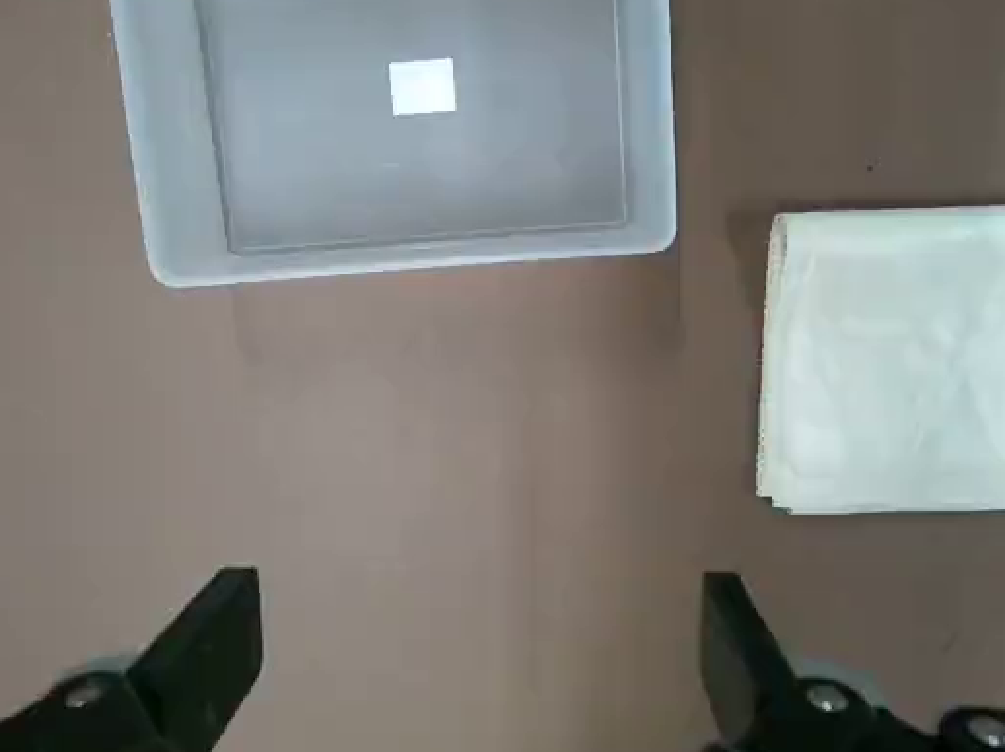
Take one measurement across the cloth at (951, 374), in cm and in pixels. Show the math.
Real span ≈ 23.4 cm
Endpoints: (948, 207), (954, 511)
Span in the image = √((954 − 948)² + (511 − 207)²) = 304 px
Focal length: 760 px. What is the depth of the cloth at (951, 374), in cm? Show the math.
Depth = focal length × real span / span in the image = 760 × 23.4 / 304 = 58.5 cm
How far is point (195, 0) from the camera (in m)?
0.525
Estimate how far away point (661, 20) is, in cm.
43.7
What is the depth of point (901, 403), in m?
0.572
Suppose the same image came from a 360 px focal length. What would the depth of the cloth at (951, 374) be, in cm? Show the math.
Depth = focal length × real span / span in the image = 360 × 23.4 / 304 = 27.7 cm
